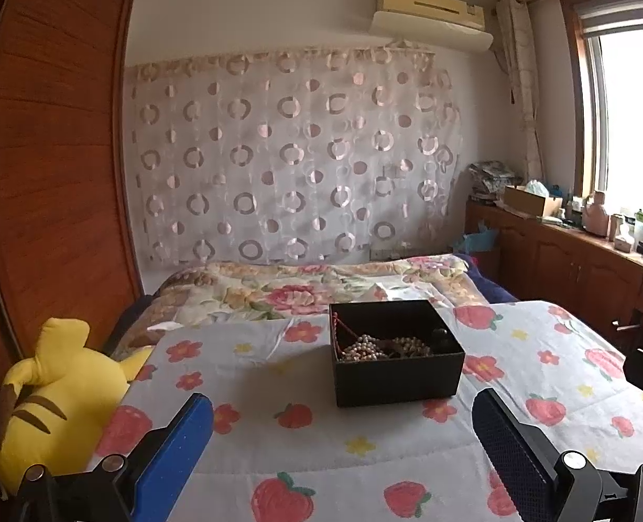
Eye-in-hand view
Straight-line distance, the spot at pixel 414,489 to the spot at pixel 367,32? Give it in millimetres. ~2415 mm.
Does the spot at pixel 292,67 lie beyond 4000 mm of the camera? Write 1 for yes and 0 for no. 0
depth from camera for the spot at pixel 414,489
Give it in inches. ~7.7 in.
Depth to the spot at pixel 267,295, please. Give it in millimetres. ~1216 mm.
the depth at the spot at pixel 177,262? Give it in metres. ~2.128 m.
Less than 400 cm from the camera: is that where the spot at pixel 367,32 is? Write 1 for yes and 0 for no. 1
